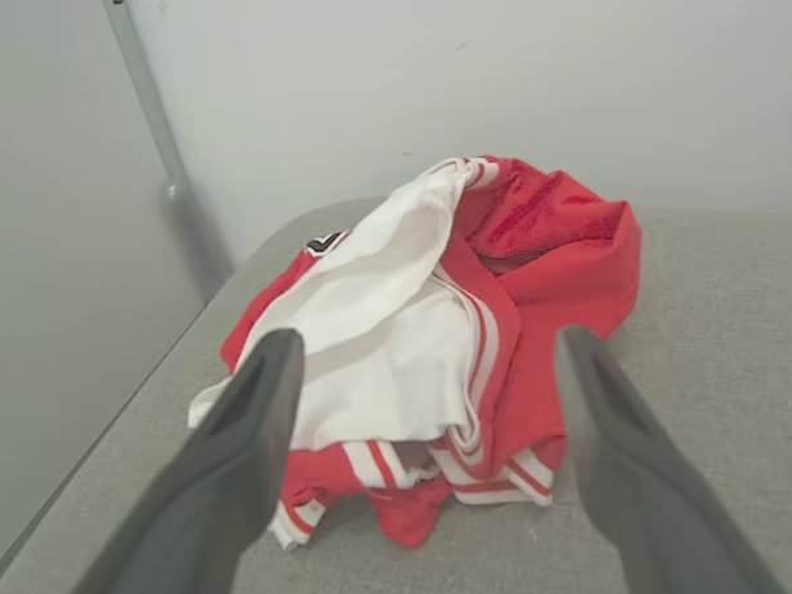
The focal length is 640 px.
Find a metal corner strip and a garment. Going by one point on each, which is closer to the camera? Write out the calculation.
Metal corner strip: at (143, 72), depth ≈ 67.0 cm
Garment: at (416, 360), depth ≈ 23.2 cm
Comparison: 23.2 < 67.0
Answer: garment
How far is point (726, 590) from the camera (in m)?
0.060
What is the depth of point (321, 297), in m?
0.245
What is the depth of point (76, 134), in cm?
59.9
